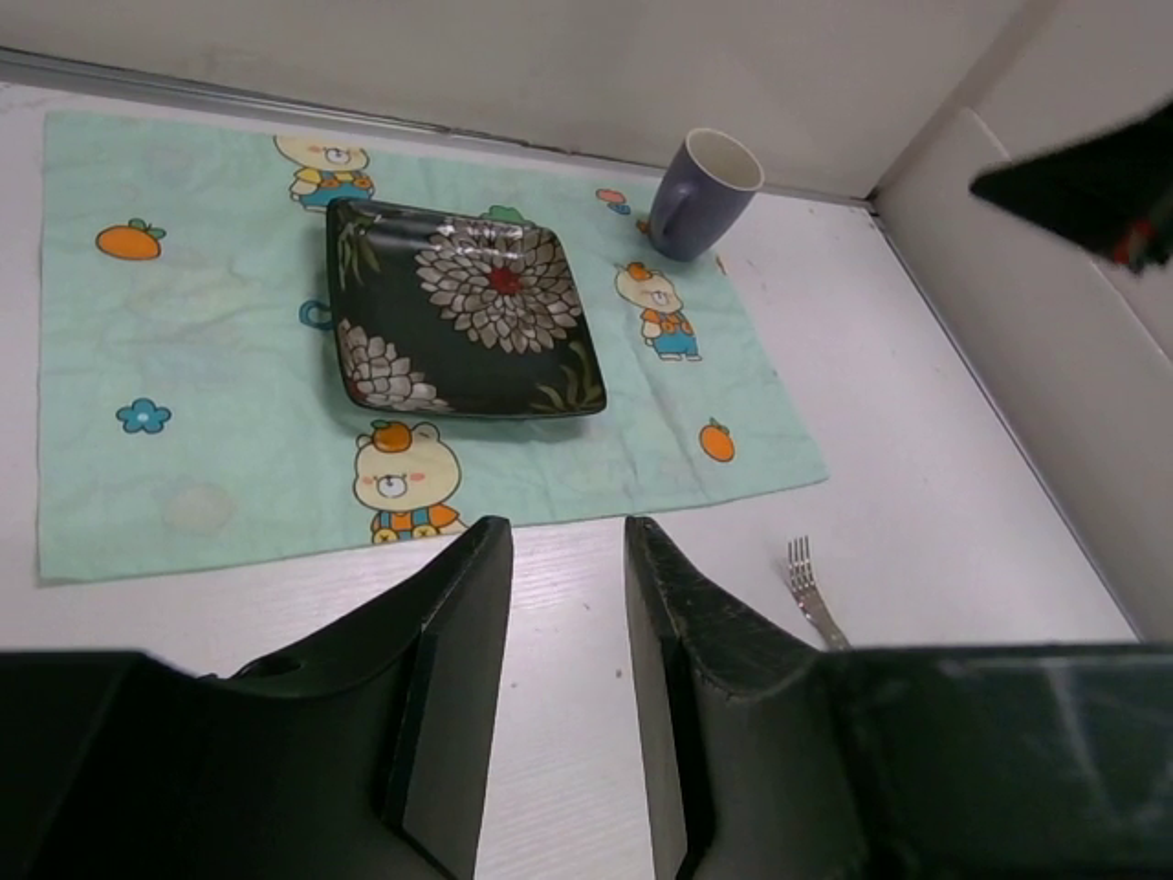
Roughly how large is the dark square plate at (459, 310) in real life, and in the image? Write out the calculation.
Actual size ~ 19.2 cm
Endpoints: (333, 305), (582, 312)
Size in pixels = sqrt((582 - 333)**2 + (312 - 305)**2) = 249 px
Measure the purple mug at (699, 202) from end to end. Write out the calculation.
Actual size ~ 12.1 cm
Endpoints: (669, 257), (736, 139)
Size in pixels = sqrt((736 - 669)**2 + (257 - 139)**2) = 136 px
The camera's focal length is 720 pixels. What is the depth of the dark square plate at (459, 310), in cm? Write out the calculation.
Distance = focal length * actual size / size in pixels = 720 * 19.2 / 249 = 55.5 cm
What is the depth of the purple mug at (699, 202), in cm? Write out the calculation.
Distance = focal length * actual size / size in pixels = 720 * 12.1 / 136 = 64.1 cm
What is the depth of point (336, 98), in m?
0.62
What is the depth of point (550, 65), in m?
0.66
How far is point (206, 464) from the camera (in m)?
0.42
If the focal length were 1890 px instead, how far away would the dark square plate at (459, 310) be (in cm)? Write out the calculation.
Distance = focal length * actual size / size in pixels = 1890 * 19.2 / 249 = 145.7 cm
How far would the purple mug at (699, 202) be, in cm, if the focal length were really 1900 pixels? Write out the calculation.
Distance = focal length * actual size / size in pixels = 1900 * 12.1 / 136 = 169.0 cm
